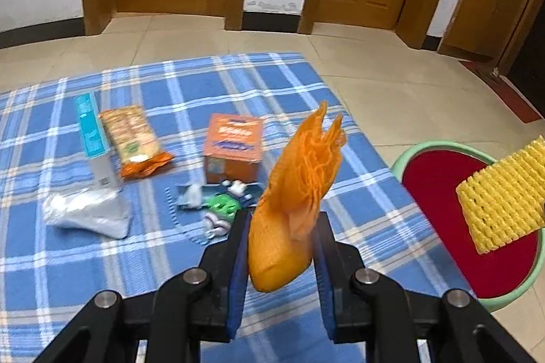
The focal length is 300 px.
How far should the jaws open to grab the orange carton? About 44 mm
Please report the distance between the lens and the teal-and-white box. About 207 mm
